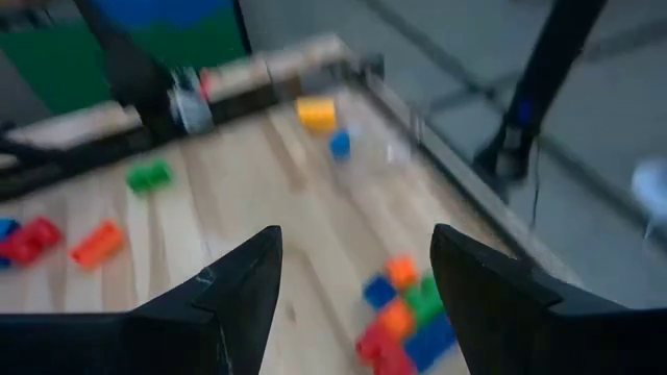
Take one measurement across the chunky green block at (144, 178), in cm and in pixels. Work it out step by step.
True span ~ 6.5 cm
Edge pixels: (128, 183), (171, 171)
Span in the image = sqrt((171 - 128)**2 + (183 - 171)**2) = 45 px
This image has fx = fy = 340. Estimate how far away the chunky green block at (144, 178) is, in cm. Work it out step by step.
Distance = focal length * true span / span in the image = 340 * 6.5 / 45 = 49.1 cm
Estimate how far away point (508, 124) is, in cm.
138.8
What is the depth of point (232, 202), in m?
0.51
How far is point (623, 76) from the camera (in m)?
1.95
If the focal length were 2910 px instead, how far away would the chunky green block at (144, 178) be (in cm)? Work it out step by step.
Distance = focal length * true span / span in the image = 2910 * 6.5 / 45 = 420.3 cm
